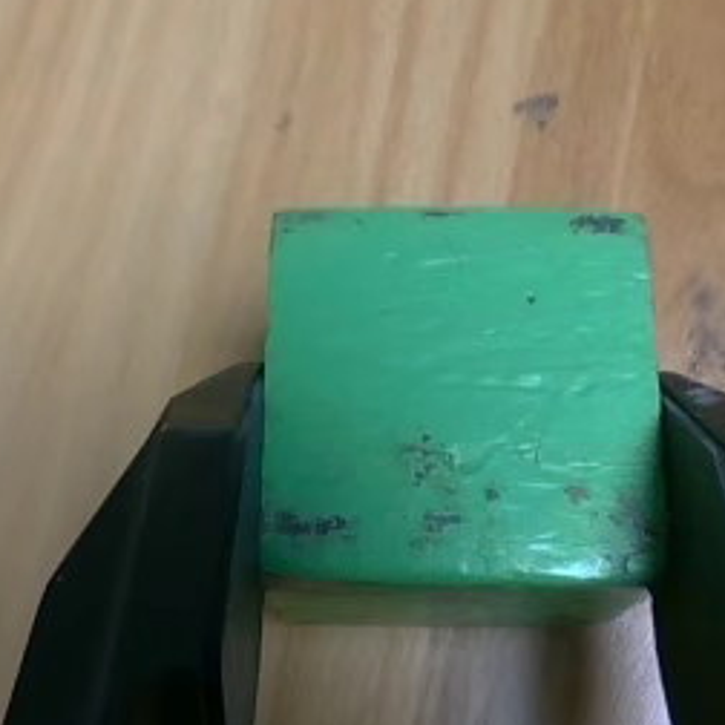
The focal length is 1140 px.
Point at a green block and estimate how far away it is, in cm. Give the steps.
Pixel: (458, 358)
Edges: (266, 417), (657, 417)
Size in the image = 657 − 266 = 391 px
Physical size ≈ 3.8 cm
Depth = focal length × physical size / size in the image = 1140 × 3.8 / 391 = 11.1 cm
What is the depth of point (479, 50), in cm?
17.3
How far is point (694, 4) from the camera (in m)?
0.175
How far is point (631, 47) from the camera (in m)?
0.172
